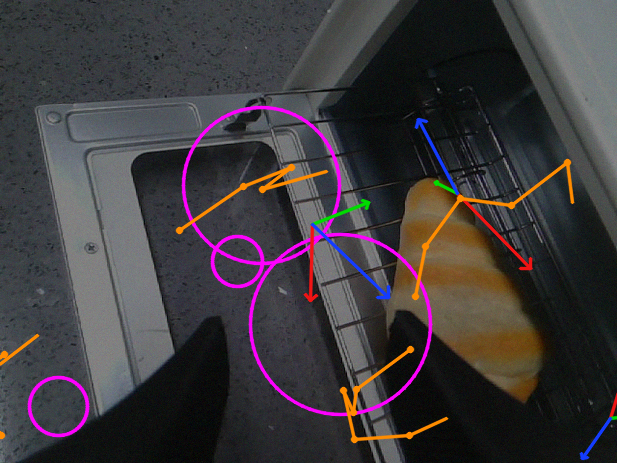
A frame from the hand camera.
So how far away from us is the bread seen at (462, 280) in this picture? As far as I can tell, the bread seen at (462, 280) is 8.8 inches from the camera.
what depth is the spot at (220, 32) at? In this image, the depth of the spot at (220, 32) is roughly 14.8 inches.
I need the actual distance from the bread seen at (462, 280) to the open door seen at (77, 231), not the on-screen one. The straight-line distance between the bread seen at (462, 280) and the open door seen at (77, 231) is 7.5 inches.
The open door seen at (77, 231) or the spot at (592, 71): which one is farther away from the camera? Checking the open door seen at (77, 231) against the spot at (592, 71), the farther from the camera turns out to be the open door seen at (77, 231).
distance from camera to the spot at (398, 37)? In camera coordinates, the spot at (398, 37) has a depth of 10.7 inches.
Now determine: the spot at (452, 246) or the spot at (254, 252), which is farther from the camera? Of the spot at (452, 246) and the spot at (254, 252), the more distant from the viewpoint is the spot at (254, 252).
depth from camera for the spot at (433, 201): In camera coordinates, the spot at (433, 201) has a depth of 9.9 inches.
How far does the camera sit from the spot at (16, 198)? The estimated depth of the spot at (16, 198) from the camera is 10.5 inches.
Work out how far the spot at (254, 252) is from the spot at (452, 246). A string stretched from the spot at (254, 252) to the spot at (452, 246) would measure 5.3 inches.
